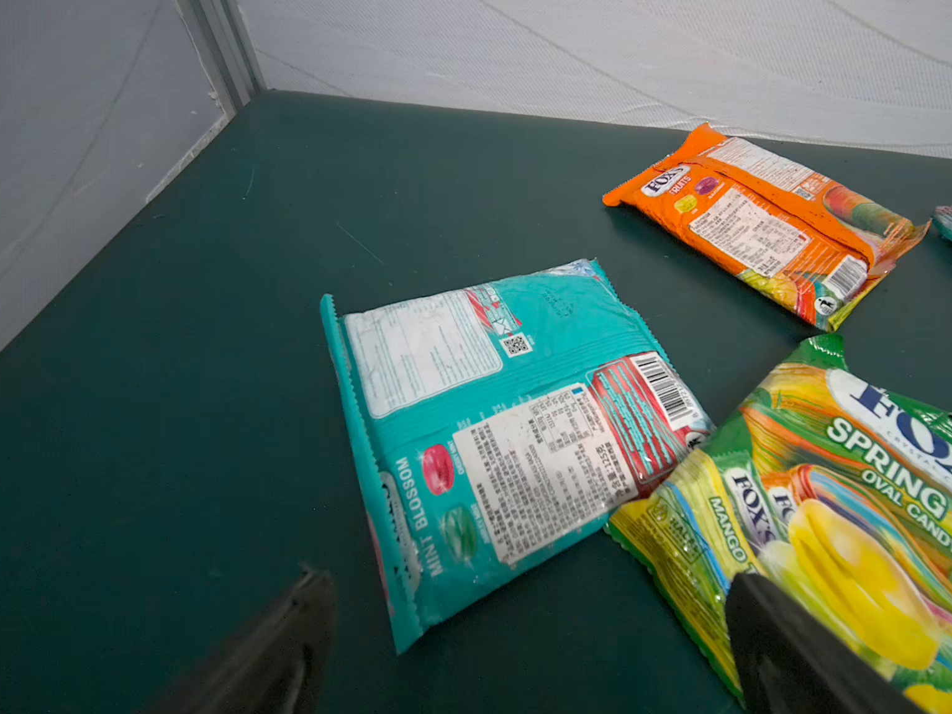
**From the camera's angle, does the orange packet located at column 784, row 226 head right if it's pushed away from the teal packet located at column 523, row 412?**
yes

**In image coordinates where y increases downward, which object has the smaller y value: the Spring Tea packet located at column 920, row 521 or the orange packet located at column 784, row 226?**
the orange packet

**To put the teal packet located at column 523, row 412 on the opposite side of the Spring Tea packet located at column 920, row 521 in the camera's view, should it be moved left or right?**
right

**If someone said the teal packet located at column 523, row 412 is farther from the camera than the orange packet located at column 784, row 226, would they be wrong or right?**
wrong

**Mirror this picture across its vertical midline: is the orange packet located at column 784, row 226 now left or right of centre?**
left

